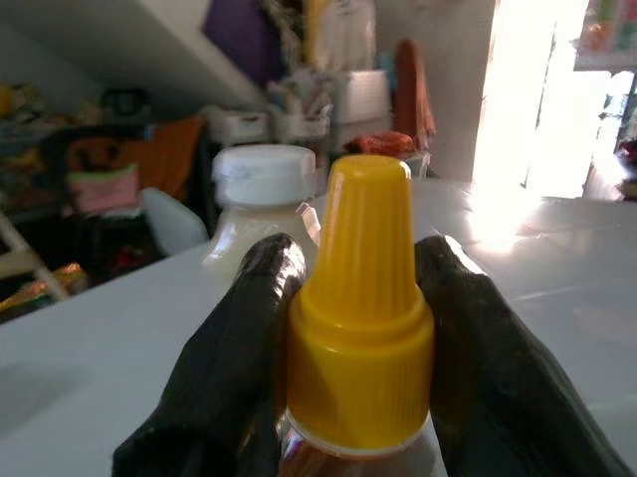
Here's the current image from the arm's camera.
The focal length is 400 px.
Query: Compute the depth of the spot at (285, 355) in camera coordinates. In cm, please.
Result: Somewhere near 7.2 cm.
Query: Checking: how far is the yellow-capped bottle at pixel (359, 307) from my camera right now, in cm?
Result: 6.7 cm.
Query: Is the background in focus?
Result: No, it's blurry.
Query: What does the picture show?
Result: A dark two-fingered gripper is around a bottle with a yellow cap at a pale table, with a white-lidded container behind it and a cluttered room in the background.
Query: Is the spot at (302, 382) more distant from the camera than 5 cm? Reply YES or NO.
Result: YES
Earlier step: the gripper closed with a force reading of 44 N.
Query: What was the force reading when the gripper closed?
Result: The force reading was 44 N.
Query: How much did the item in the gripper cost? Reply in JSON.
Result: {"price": null, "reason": "can't tell from the photo"}
